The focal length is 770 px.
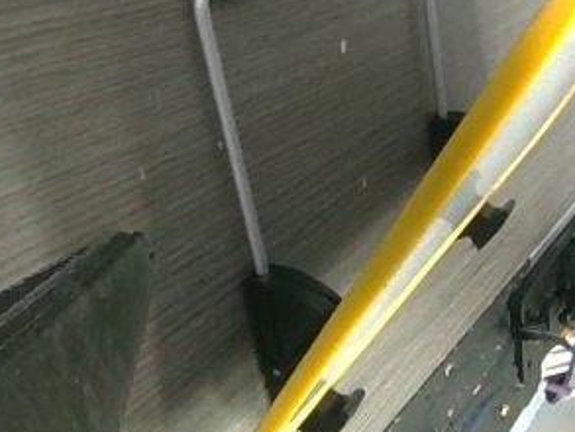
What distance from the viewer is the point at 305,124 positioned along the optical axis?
298 millimetres

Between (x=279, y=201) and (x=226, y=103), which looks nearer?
(x=226, y=103)

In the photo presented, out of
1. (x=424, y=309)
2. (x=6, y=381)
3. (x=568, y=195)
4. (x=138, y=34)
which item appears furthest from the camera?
(x=568, y=195)

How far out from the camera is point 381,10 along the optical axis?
331mm

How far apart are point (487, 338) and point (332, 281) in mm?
193

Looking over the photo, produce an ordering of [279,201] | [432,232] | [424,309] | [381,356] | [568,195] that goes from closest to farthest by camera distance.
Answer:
[432,232], [279,201], [381,356], [424,309], [568,195]

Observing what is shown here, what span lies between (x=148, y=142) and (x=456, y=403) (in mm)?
290

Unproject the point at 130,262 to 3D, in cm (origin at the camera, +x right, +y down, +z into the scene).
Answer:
(-2.7, 0.8, 14.0)

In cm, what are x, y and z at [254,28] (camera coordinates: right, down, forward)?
(-1.1, -6.5, 26.6)

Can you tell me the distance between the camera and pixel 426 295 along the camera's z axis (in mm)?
404

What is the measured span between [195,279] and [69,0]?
0.098 metres

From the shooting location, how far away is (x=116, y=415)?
135mm

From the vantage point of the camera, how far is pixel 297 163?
0.974 feet

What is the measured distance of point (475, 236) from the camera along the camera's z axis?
1.297 ft

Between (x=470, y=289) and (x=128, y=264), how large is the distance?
0.341 meters

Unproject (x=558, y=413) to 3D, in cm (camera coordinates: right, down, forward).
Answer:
(22.2, 16.2, 62.3)

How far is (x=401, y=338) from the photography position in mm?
387

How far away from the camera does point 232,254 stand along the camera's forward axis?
0.275 m

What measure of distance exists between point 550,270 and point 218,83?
0.363 m

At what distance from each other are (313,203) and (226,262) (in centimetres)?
5.2

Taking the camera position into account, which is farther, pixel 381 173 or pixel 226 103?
pixel 381 173

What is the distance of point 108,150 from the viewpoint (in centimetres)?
22.5
